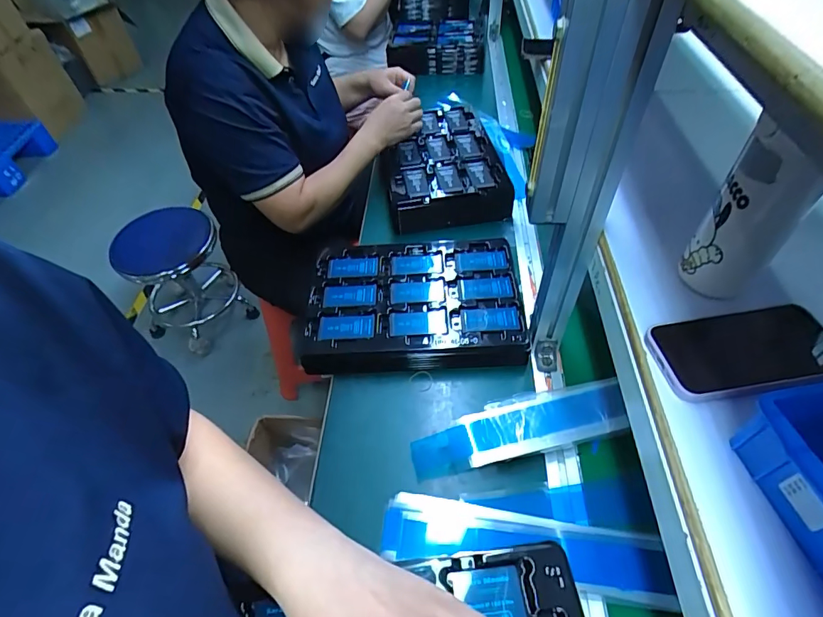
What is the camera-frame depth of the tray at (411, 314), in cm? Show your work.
Opposite edges: (292, 329), (525, 317)
Actual span parallel to the image plane ≈ 38.1 cm
Span in the image = √((525 − 292)² + (329 − 317)²) = 233 px
Focal length ≈ 440 px
Distance = focal length × actual span / span in the image = 440 × 38.1 / 233 = 71.9 cm
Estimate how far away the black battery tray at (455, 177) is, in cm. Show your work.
Opposite edges: (380, 174), (508, 174)
Actual span parallel to the image plane ≈ 27.4 cm
Span in the image = 508 − 380 = 128 px
Distance = focal length × actual span / span in the image = 440 × 27.4 / 128 = 94.2 cm
